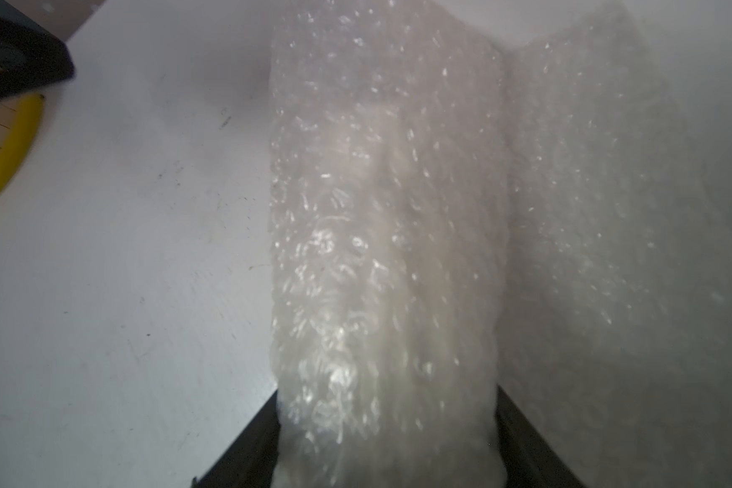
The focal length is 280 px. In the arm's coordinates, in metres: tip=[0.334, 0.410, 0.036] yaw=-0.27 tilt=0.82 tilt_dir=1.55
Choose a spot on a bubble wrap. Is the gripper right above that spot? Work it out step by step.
Bubble wrap: pixel (390, 200)
Spot straight below the gripper: (406, 383)
Gap right in the picture ≈ 0.011 m, ignoring height (the point only appears left of the landing spot because of the viewpoint)
Gap up in the picture ≈ 0.045 m
Picture right, in the arm's axes = (cos(yaw), sin(yaw)) = (cos(-0.27), sin(-0.27)) = (0.964, -0.267)
Picture up, in the arm's axes = (-sin(yaw), cos(yaw)) = (0.267, 0.964)
Move = gap right · picture right + gap up · picture up = 0.011 · (0.964, -0.267) + 0.045 · (0.267, 0.964) = (0.023, 0.040) m
Target = tip + move = (0.334, 0.410) + (0.023, 0.040) = (0.357, 0.450) m
Distance to move = √(0.023² + 0.040²) = 0.046 m
Lined up (within 0.02 m)? 0.046 ≥ 0.02, so no
